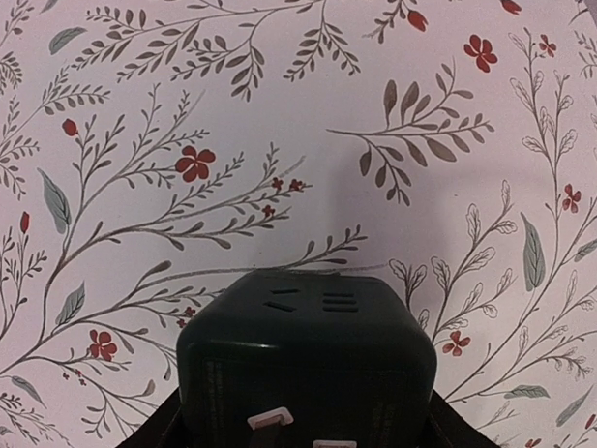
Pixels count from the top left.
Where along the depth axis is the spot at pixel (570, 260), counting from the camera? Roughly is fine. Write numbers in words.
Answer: one hundred nineteen millimetres
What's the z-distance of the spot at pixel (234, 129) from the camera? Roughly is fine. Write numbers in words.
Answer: one hundred sixteen millimetres
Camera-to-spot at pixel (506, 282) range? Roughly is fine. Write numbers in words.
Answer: one hundred twenty millimetres
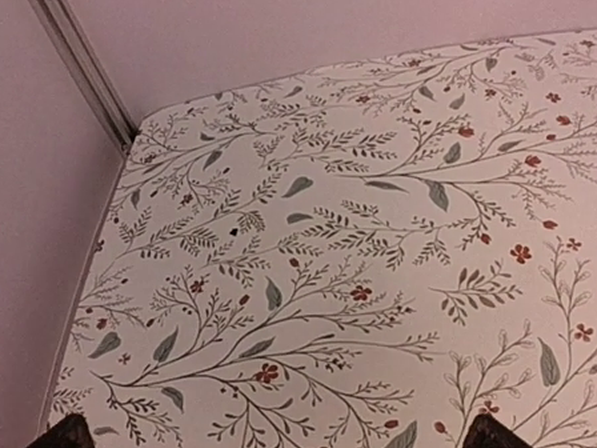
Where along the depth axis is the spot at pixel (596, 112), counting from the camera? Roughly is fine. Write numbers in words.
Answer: three hundred ninety-one millimetres
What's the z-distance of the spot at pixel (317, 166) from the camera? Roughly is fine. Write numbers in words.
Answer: four hundred thirty-nine millimetres
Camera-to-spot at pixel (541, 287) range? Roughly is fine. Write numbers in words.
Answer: two hundred ninety-six millimetres
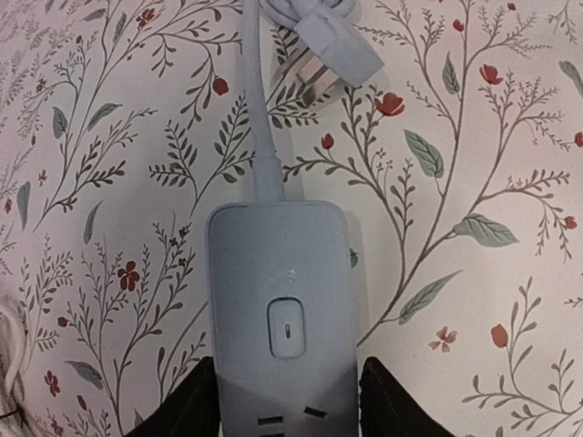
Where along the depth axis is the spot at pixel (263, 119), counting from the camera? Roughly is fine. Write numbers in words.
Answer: one hundred twenty-nine millimetres
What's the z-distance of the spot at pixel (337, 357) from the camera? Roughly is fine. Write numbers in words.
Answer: eighty-six millimetres
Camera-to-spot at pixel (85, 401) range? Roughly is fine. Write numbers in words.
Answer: one hundred twenty-nine millimetres
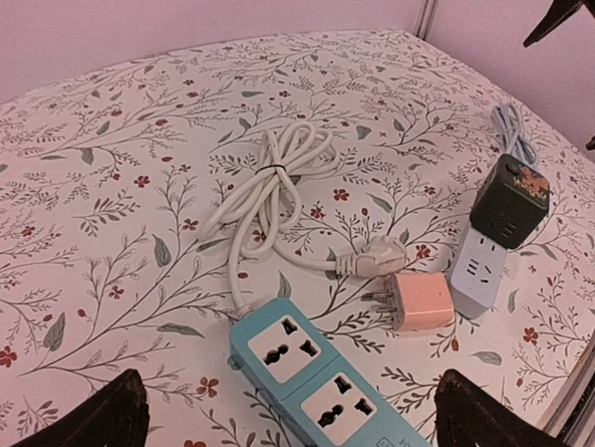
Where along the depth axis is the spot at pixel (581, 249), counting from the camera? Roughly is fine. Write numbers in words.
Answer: three hundred twenty-six millimetres
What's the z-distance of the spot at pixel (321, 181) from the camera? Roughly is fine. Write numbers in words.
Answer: three hundred forty-one millimetres
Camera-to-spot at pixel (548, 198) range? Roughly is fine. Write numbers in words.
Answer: two hundred thirty-nine millimetres
